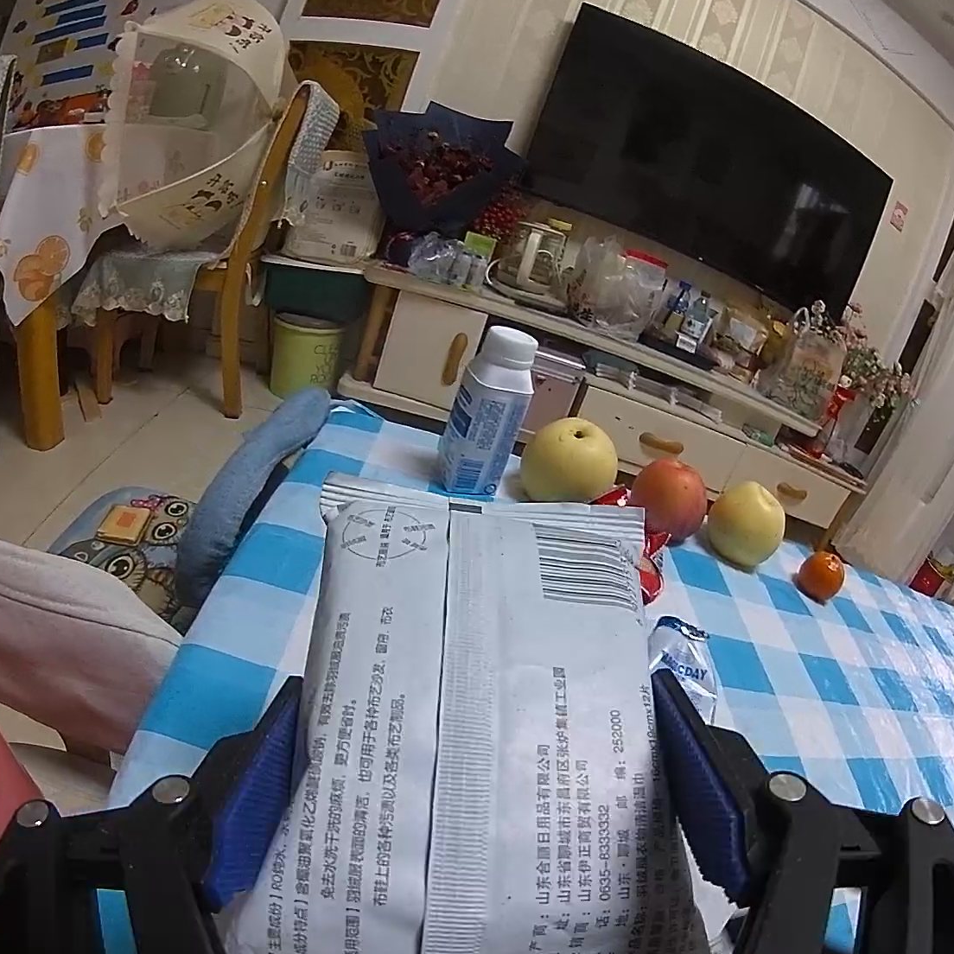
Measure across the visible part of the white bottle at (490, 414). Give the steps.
Actual span ≈ 5.7 cm
Opposite edges: (453, 402), (521, 425)
Span in the image = √((521 − 453)² + (425 − 402)²) = 72 px
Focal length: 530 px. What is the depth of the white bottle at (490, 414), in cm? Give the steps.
Depth = focal length × actual span / span in the image = 530 × 5.7 / 72 = 42.0 cm
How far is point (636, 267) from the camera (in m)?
1.22
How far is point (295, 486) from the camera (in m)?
0.38
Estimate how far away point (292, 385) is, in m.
1.45
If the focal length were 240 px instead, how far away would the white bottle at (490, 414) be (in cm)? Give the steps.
Depth = focal length × actual span / span in the image = 240 × 5.7 / 72 = 19.0 cm
